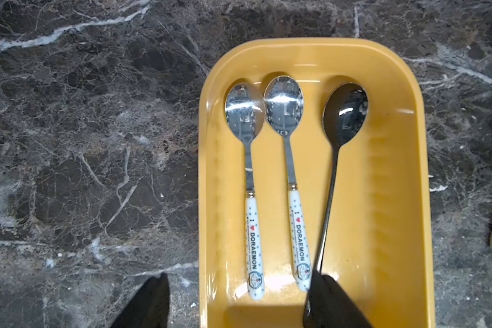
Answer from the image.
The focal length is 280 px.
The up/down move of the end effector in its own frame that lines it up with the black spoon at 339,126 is 2.5 centimeters down.
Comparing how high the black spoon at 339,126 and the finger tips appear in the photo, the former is higher.
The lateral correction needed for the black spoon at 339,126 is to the right.
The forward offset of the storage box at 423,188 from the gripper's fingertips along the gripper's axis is 9.9 centimeters.
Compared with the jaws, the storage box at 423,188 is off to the right.
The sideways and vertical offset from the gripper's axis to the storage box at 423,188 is 13.4 centimeters right and 3.9 centimeters down.
